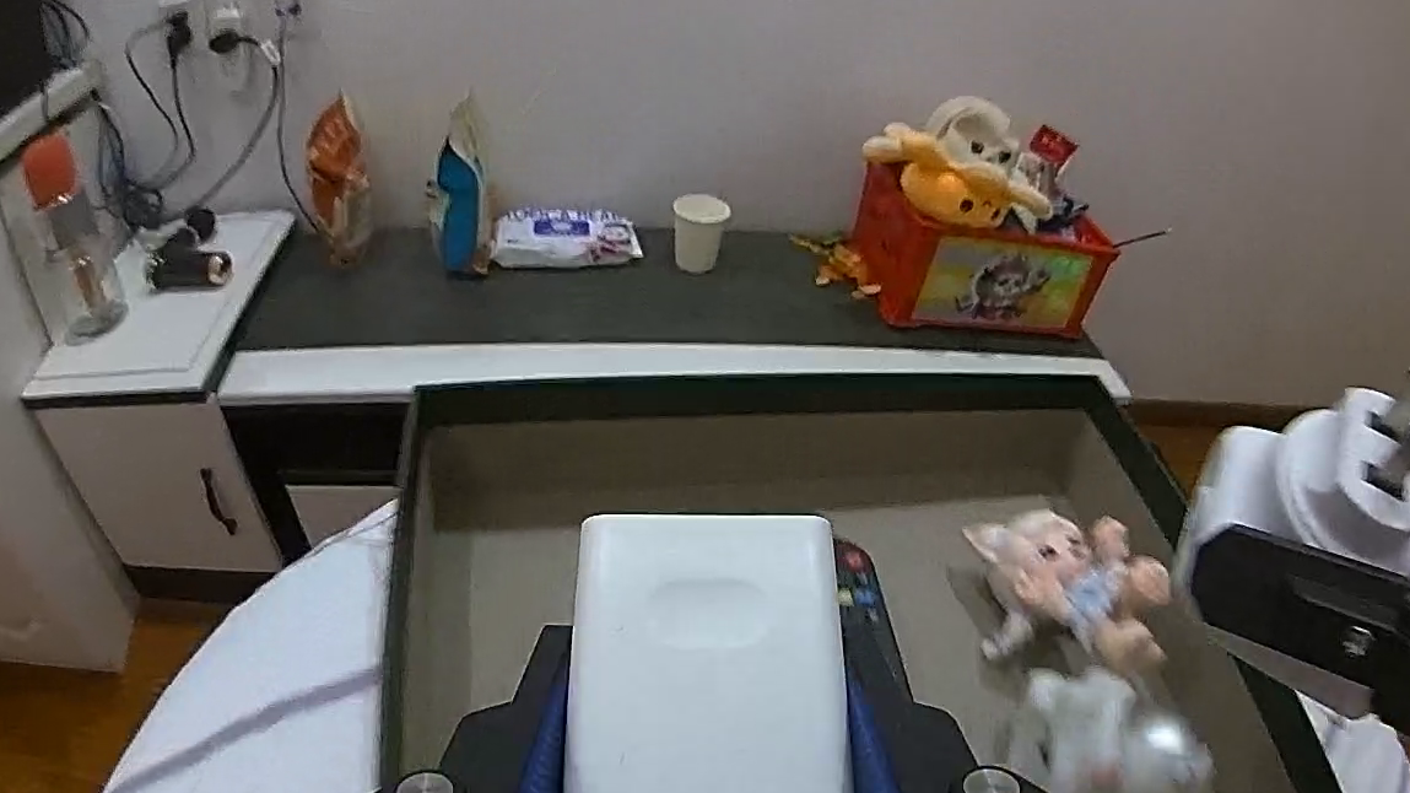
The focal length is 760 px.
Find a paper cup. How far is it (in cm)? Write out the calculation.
Location: (702, 231)
Opposite edges: (701, 193), (701, 274)
Size in pixels = 274 - 193 = 81 px
Actual size: about 11.1 cm
Depth = focal length * actual size / size in pixels = 760 * 11.1 / 81 = 104.1 cm
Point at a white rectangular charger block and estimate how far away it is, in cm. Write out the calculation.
Location: (712, 689)
Opposite edges: (570, 683), (844, 683)
Size in pixels = 844 - 570 = 274 px
Actual size: about 3.9 cm
Depth = focal length * actual size / size in pixels = 760 * 3.9 / 274 = 10.8 cm
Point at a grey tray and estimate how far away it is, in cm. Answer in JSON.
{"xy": [522, 529], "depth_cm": 27.5}
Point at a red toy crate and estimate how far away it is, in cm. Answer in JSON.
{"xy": [988, 259], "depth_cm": 91.3}
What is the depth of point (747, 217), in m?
1.10
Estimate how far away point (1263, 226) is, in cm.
119.0
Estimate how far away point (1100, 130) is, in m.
1.04
